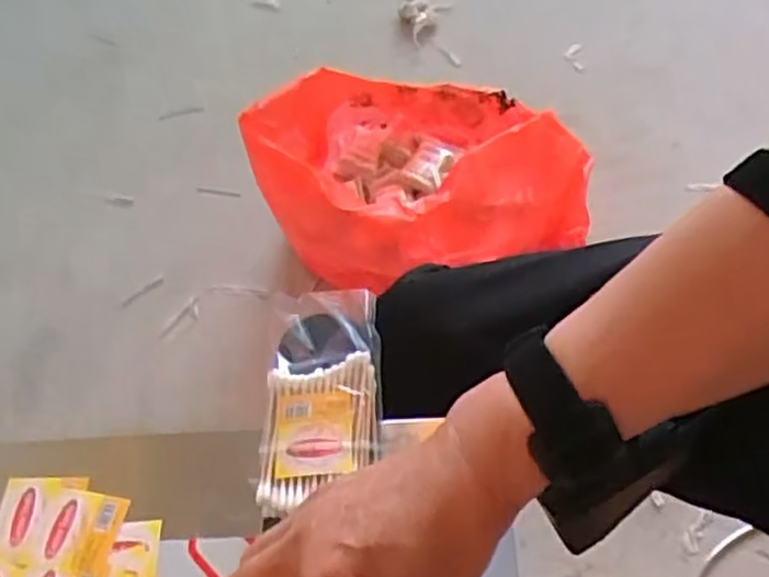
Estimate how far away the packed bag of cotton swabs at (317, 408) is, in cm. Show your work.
Edges: (307, 294), (285, 515)
True span ~ 12.4 cm
Span in pixels = sqrt((307 - 285)**2 + (515 - 294)**2) = 222 px
Focal length ~ 750 px
Distance = focal length * true span / span in pixels = 750 * 12.4 / 222 = 41.9 cm
